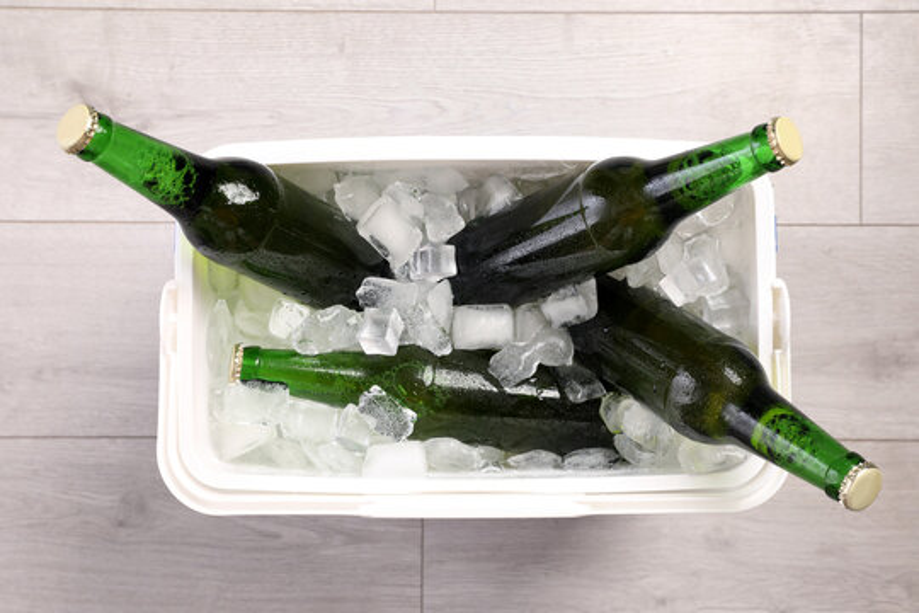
Measured from the camera, the cooler handle at (782, 338) is 879 mm away.
Measured in 3D, the distance from the beer bottle neck at (802, 446) to the white cooler at (453, 489) is 228 mm.
The estimated depth of the ice cube at (531, 356) from the camera is 887 mm.
For pixel (896, 135) versus the green beer bottle at (438, 394), closer to the camera is the green beer bottle at (438, 394).
